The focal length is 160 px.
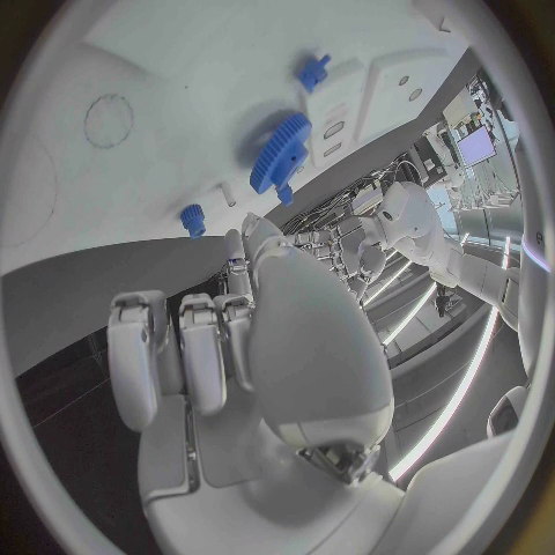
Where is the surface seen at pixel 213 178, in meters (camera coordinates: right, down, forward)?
(-0.050, -0.067, 0.116)

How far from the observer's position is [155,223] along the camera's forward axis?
11.5cm

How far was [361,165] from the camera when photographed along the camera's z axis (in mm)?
306

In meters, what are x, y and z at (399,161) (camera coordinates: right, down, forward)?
(0.444, -0.324, 0.375)

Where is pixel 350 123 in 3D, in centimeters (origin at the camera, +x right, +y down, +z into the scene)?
(8.1, -12.7, 11.7)

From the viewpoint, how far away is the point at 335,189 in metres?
0.41

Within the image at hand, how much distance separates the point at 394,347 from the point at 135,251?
406.6 cm

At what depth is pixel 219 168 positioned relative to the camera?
0.11 meters

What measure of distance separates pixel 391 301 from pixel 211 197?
511.0 centimetres

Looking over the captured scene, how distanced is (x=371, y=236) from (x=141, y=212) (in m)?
0.32

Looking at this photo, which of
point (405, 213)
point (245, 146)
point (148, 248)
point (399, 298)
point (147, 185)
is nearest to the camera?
point (147, 185)

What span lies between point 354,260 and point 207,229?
0.811 feet

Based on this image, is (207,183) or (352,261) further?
(352,261)

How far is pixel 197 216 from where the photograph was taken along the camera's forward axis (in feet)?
0.43

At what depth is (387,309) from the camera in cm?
374.7

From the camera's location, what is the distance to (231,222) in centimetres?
22.3

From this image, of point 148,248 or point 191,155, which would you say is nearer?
point 191,155

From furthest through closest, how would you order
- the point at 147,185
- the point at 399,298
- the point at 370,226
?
the point at 399,298
the point at 370,226
the point at 147,185

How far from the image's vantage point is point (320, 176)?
0.26m

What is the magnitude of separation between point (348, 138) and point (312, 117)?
0.08 meters

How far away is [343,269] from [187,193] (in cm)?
25.9

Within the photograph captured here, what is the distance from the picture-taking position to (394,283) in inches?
155.02

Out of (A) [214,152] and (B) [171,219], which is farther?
(B) [171,219]
